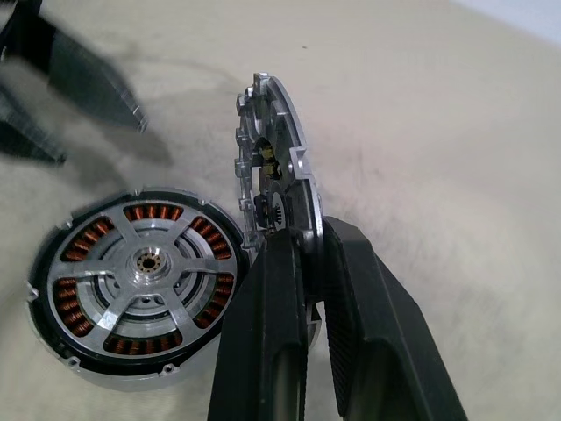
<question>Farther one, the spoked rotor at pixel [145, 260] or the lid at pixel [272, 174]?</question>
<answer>spoked rotor</answer>
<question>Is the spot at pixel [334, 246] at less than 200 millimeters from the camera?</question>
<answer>Yes</answer>
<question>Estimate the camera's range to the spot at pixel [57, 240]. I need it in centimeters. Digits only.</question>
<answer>16.4</answer>
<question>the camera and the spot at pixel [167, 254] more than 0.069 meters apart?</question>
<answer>Yes</answer>
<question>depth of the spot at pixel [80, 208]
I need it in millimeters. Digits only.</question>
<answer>217</answer>
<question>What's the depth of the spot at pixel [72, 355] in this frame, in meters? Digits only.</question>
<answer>0.142</answer>
